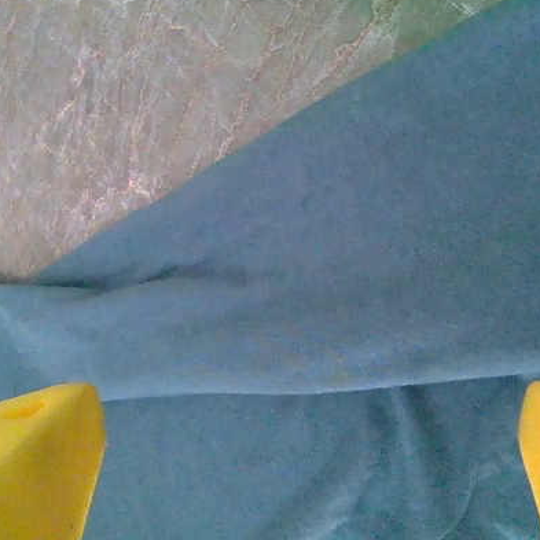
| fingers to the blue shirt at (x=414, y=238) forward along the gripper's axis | 0.112 m. |
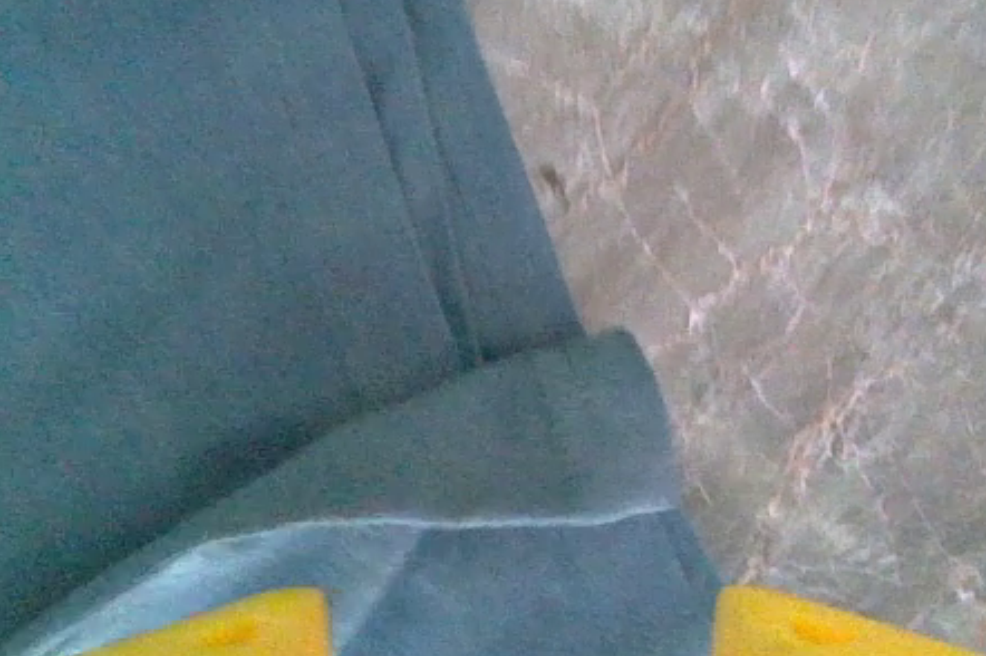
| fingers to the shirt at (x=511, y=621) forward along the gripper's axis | 0.052 m. |
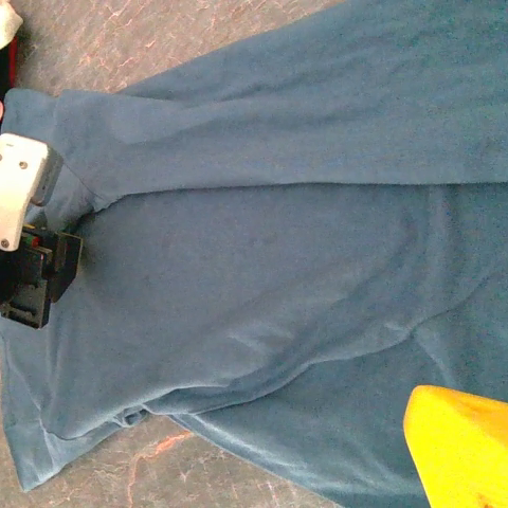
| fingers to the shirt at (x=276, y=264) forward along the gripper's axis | 0.157 m. |
